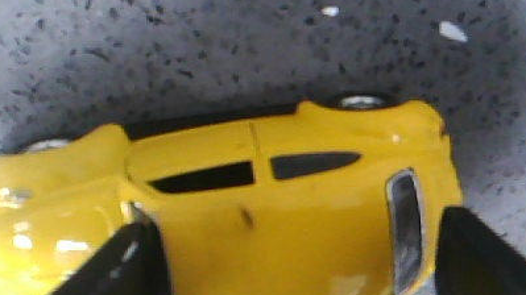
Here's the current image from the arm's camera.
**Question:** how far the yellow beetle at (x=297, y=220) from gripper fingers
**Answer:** 1.1 centimetres

